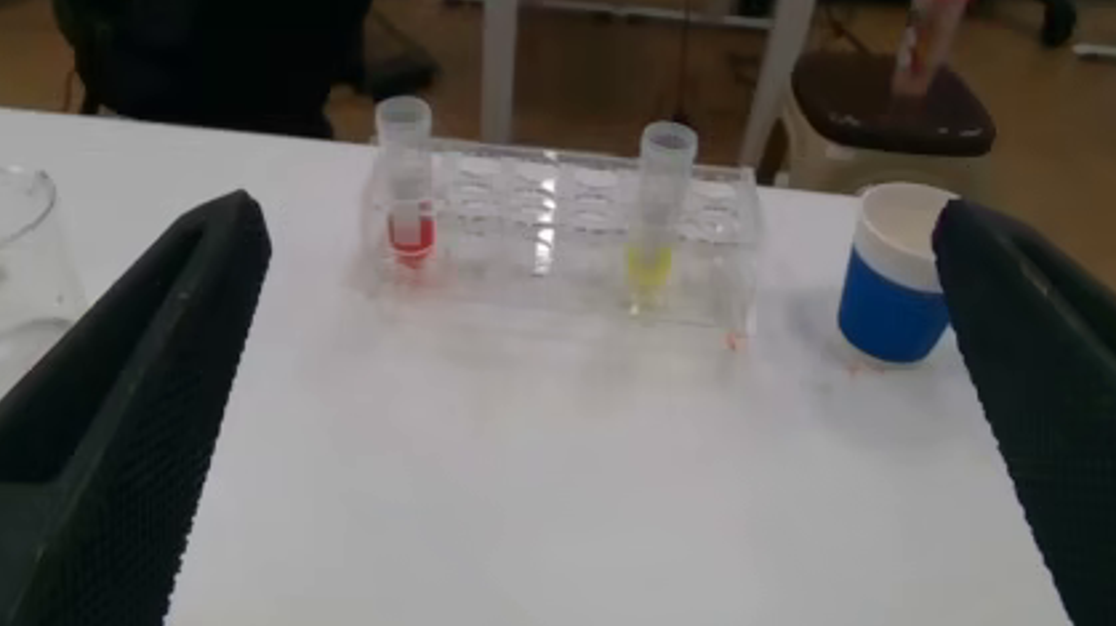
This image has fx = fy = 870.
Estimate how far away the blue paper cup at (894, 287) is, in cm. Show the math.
Physical span ~ 10.4 cm
Endpoints: (891, 360), (899, 185)
Span in the image = sqrt((899 - 891)**2 + (360 - 185)**2) = 175 px
Distance from the camera = focal length * physical span / span in the image = 870 * 10.4 / 175 = 51.7 cm
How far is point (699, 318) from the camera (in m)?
0.54
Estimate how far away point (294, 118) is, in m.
1.28
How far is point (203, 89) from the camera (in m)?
1.20
